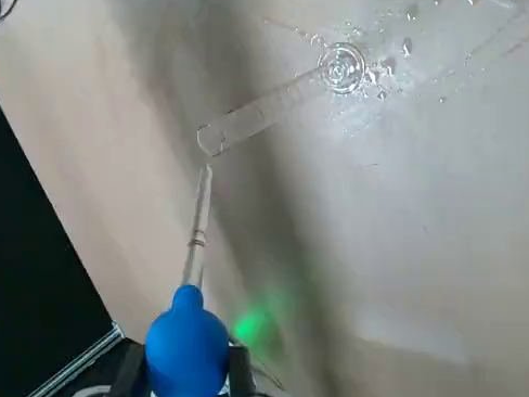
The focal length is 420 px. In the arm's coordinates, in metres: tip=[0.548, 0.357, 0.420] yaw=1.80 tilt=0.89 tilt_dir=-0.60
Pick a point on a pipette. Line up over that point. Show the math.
Pipette: pixel (191, 319)
Where the gripper would land: (502, 69)
Offset right in the picture ~ -0.001 m
Offset up in the picture ~ 0.022 m (as if seen from straight overhead; perspective puts the point's pixel below the landing spot)
Picture right, in the arm's axes = (cos(yaw), sin(yaw)) = (cos(1.80), sin(1.80)) = (-0.227, 0.974)
Picture up, in the arm's axes = (-sin(yaw), cos(yaw)) = (-0.974, -0.227)
Move = offset right * picture right + offset up * picture up = -0.001 * (-0.227, 0.974) + 0.022 * (-0.974, -0.227) = (-0.021, -0.006) m
New position = tip + move = (0.548, 0.357) + (-0.021, -0.006) = (0.527, 0.351) m
Length of the move = sqrt((-0.021)**2 + (-0.006)**2) = 0.022 m
Lined up before moving (within 0.02 m)? 0.022 >= 0.02, so no
